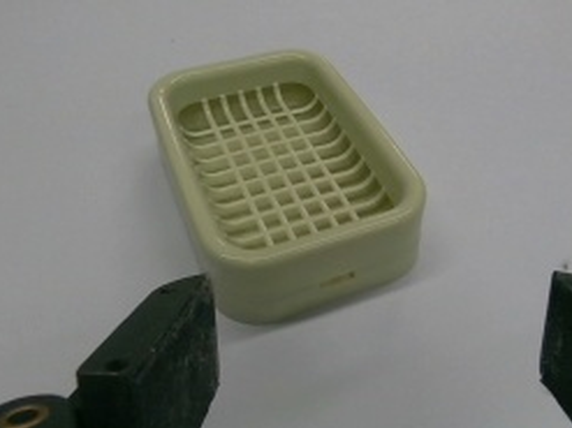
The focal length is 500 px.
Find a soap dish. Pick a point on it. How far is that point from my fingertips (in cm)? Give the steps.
Where the fingertips would meet: pixel (371, 311), depth ≈ 11.4 cm
Soap dish: pixel (286, 176), depth ≈ 20.8 cm
Forward = object depth − fingertip depth = 20.8 − 11.4 = 9.4 cm
Right of the fingertips ≈ -2.7 cm
Down from the fingertips ≈ -4.9 cm
Total distance = √(forward² + right² + down²) = √(9.4² + (-2.7)² + (-4.9)²) = 10.9 cm
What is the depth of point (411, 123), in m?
0.259
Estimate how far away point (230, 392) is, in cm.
16.9
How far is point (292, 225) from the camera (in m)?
0.191
